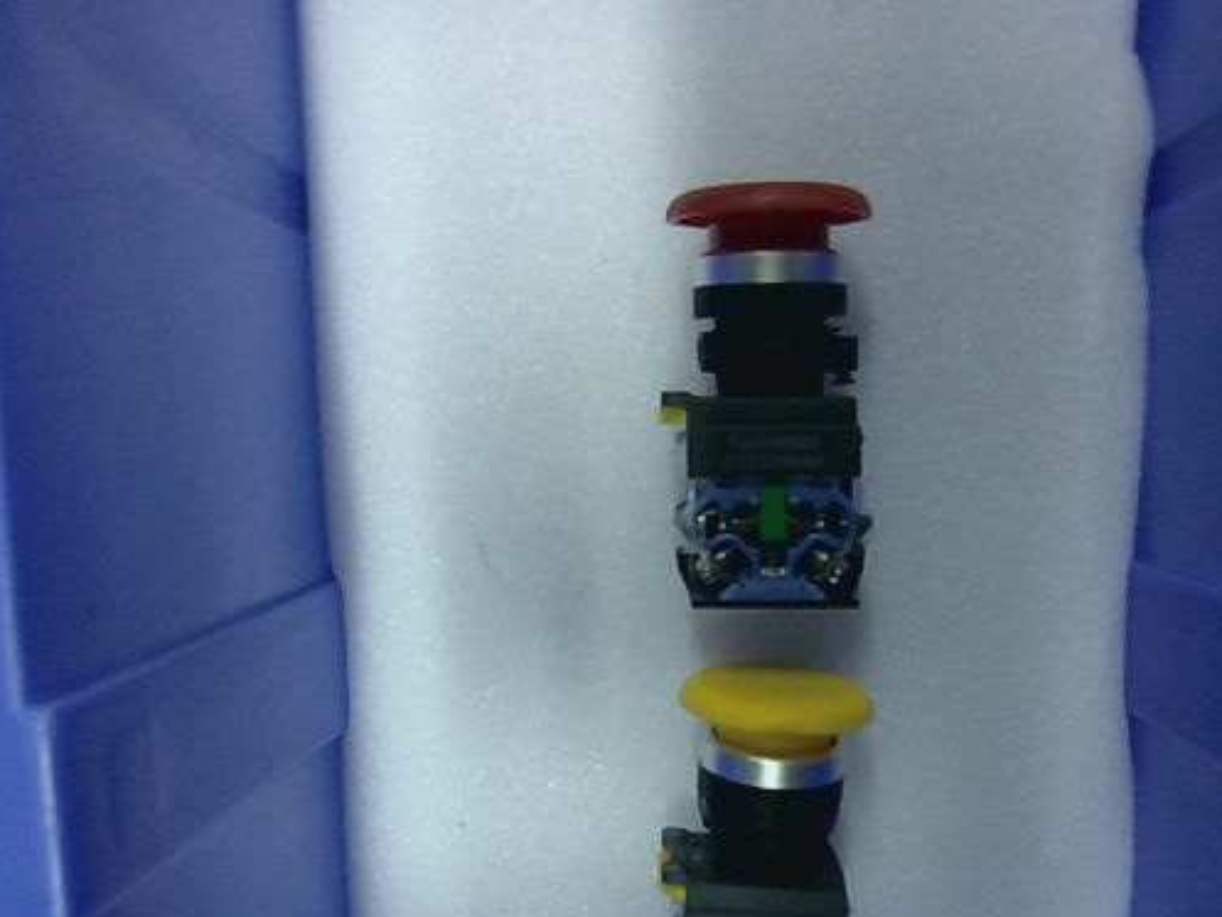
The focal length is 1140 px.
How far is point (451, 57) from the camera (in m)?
0.22
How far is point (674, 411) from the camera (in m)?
0.20
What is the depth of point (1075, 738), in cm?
23.5
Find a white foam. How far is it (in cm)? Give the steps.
Pixel: (502, 148)
Opposite edges: (338, 556), (1127, 556)
Span in pixels = 1127 - 338 = 789 px
True span ≈ 15.9 cm
Distance from the camera = focal length * true span / span in pixels = 1140 * 15.9 / 789 = 23.0 cm
